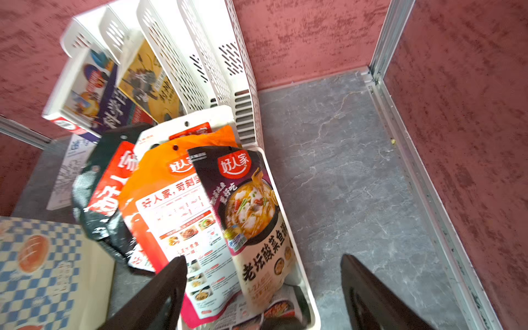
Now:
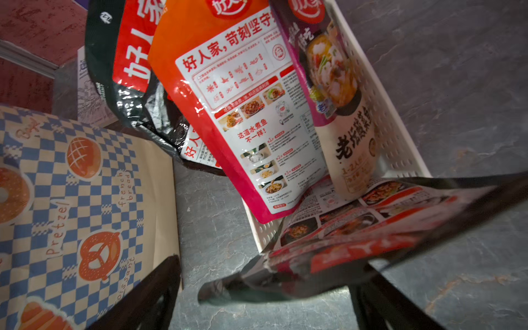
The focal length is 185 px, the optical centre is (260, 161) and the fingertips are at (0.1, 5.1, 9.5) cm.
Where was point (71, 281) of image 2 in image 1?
out of view
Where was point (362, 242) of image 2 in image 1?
out of view
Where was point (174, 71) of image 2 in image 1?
[133, 208]
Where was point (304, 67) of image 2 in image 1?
[220, 216]
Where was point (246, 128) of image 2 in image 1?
[182, 247]
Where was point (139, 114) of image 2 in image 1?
[101, 231]
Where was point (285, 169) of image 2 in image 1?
[212, 280]
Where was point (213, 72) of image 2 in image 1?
[162, 209]
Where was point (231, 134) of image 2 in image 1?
[170, 251]
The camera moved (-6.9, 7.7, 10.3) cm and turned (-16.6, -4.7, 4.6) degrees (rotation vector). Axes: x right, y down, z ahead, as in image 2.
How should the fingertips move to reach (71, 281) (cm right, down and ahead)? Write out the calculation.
Same point in image 1: out of view, so can't triangulate
Depth: about 21.4 cm
Right of the camera: about -22.0 cm
Down from the camera: about 13.0 cm
Offset = (right, down, depth) - fingertips = (-22.0, 13.0, 21.4) - (0.1, 5.1, 9.5) = (-22.1, 7.9, 11.9) cm
Is that point where the fingertips would close? no
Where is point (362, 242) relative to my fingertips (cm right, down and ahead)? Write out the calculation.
Same point in image 1: out of view, so can't triangulate
Depth: about 8.4 cm
Right of the camera: about 4.6 cm
Down from the camera: about 3.4 cm
Offset = (right, down, depth) - fingertips = (4.6, 3.4, 8.4) - (0.1, 5.1, 9.5) = (4.5, -1.7, -1.1) cm
Is that point where the fingertips would close? no
